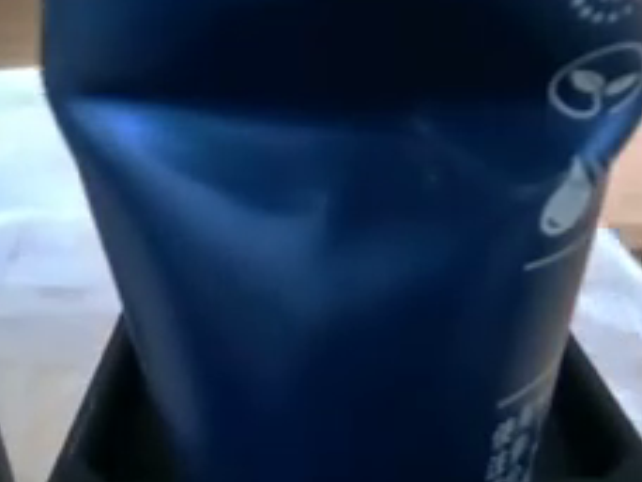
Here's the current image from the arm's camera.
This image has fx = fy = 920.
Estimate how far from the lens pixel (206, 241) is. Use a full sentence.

Pixel (206, 241) appears at a camera distance of 5.3 cm.

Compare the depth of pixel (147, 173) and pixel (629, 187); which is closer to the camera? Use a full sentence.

When pixel (147, 173) and pixel (629, 187) are compared by distance to the camera, the closer is pixel (147, 173).

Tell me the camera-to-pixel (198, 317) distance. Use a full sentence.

Pixel (198, 317) is at a depth of 5.6 cm.

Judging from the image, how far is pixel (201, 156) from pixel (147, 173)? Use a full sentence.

From pixel (201, 156) to pixel (147, 173) it is 0.3 cm.

